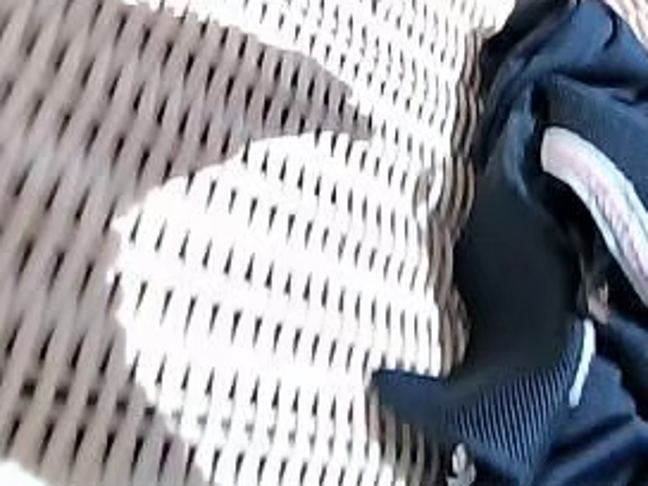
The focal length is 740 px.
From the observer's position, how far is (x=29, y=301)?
0.133 meters

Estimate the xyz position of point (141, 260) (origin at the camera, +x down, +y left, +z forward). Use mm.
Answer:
(3, 35, 149)

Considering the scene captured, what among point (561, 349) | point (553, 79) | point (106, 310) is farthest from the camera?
point (553, 79)

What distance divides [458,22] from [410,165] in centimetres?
6.8

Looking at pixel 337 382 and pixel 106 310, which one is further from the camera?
pixel 337 382

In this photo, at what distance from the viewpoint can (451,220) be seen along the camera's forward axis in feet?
0.706

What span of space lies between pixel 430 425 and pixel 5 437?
0.087 meters

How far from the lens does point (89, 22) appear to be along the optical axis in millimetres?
154

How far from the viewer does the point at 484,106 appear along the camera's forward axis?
0.243m

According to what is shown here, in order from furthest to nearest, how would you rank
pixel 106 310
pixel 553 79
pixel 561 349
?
pixel 553 79, pixel 561 349, pixel 106 310

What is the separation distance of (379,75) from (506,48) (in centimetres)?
5.5

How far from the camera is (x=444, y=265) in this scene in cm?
20.8

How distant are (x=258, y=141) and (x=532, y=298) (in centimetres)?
7.8

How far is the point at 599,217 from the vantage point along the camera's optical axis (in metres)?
0.167

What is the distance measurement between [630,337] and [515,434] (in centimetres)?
4.1

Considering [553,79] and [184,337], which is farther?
[553,79]

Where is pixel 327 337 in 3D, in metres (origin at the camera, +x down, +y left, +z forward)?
(0.021, -0.001, 0.175)

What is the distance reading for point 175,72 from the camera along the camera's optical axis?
16.5 centimetres

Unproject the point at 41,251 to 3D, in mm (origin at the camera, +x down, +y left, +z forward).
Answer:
(1, 48, 137)

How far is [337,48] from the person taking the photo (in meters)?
0.202

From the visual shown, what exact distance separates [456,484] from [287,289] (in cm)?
5.9

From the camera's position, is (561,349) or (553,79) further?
(553,79)

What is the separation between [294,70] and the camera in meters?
0.189
